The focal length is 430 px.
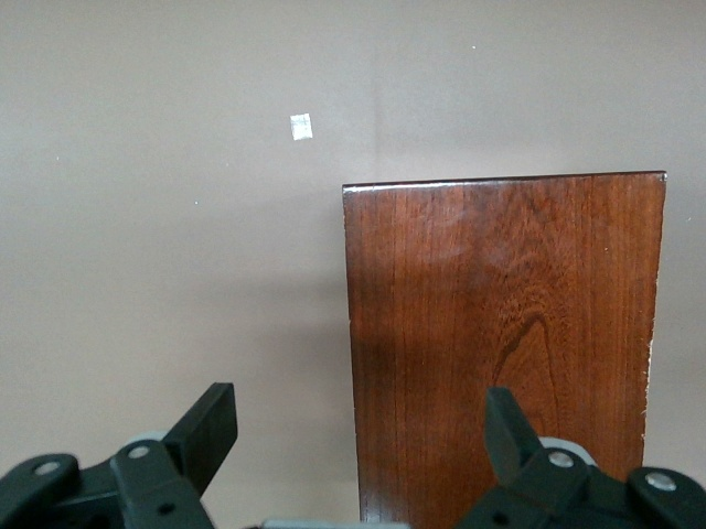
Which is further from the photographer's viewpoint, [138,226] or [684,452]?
[684,452]

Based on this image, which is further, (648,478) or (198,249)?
(198,249)

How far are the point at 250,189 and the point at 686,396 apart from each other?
652 millimetres

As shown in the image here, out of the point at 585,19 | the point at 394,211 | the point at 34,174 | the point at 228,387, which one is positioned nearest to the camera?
the point at 228,387

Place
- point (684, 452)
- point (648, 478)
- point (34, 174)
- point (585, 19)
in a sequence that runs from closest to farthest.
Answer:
point (648, 478), point (585, 19), point (34, 174), point (684, 452)

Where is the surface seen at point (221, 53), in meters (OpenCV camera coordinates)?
(-0.163, -0.261, 0.512)

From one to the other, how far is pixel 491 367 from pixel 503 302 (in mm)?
58

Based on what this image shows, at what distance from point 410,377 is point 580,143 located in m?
0.375

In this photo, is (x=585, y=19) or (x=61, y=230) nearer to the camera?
(x=585, y=19)

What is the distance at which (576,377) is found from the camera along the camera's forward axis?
364 millimetres

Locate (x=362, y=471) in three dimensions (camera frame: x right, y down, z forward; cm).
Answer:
(0.5, 18.3, 38.5)

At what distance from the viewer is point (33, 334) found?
0.580 m

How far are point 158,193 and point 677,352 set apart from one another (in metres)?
0.720

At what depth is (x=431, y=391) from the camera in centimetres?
36.8

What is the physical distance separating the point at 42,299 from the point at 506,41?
0.682 m

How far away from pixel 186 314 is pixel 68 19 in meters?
0.384

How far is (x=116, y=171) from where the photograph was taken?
0.539 meters

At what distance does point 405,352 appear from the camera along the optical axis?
0.361m

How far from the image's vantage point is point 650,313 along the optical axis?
35.3 centimetres

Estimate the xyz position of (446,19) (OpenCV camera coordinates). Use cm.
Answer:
(10.6, -29.6, 50.2)

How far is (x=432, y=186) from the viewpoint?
0.335 m

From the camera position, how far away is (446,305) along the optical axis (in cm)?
35.3

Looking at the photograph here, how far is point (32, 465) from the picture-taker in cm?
9.7
